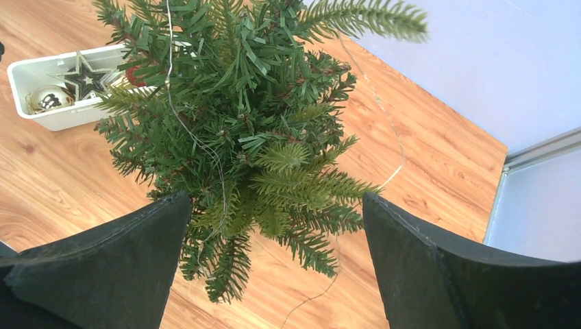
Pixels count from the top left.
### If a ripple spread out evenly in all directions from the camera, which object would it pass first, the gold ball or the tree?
the tree

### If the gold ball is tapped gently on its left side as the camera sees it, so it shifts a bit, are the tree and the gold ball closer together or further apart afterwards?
closer together

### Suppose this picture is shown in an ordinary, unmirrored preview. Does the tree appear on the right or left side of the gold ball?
right

